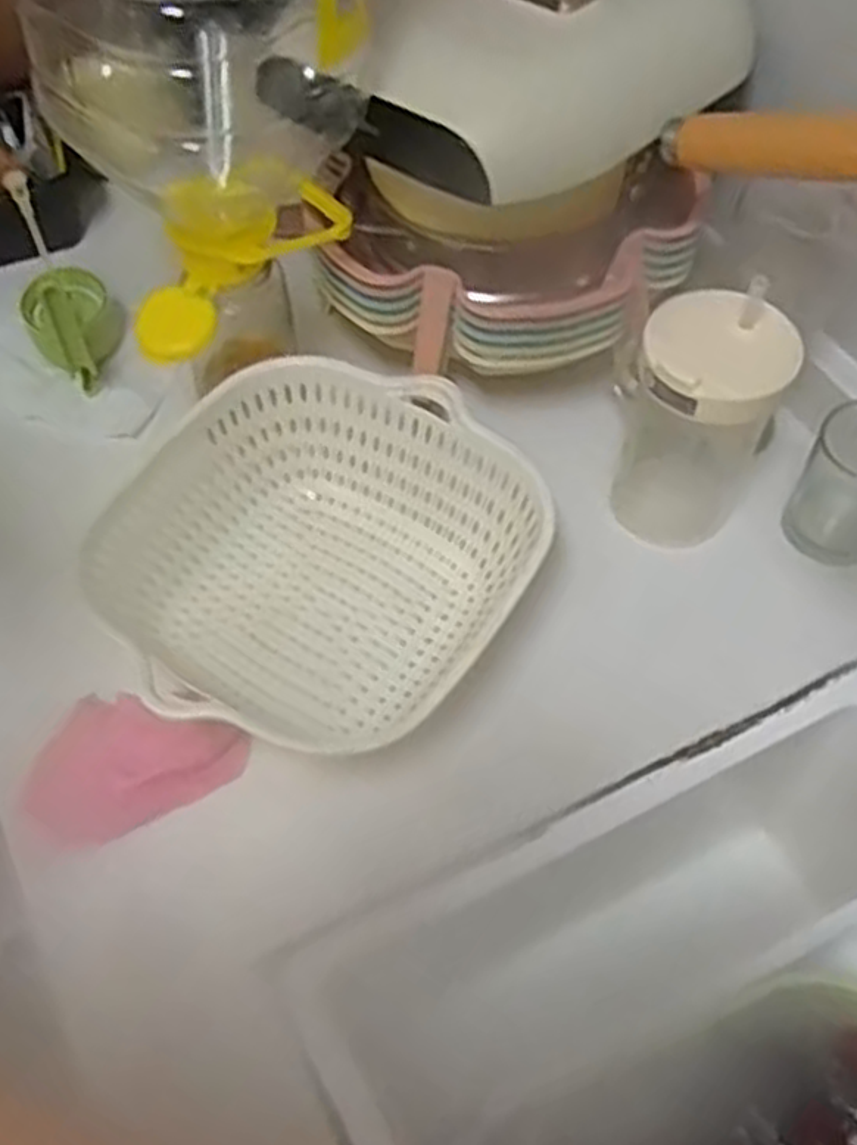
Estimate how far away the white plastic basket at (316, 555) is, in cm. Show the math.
Endpoints: (456, 388), (170, 712)
Actual span ≈ 25.9 cm
Span in pixels = √((456 − 170)² + (712 − 388)²) = 432 px
Focal length ≈ 1020 px
Depth = focal length × actual span ÷ span in pixels = 1020 × 25.9 ÷ 432 = 61.2 cm
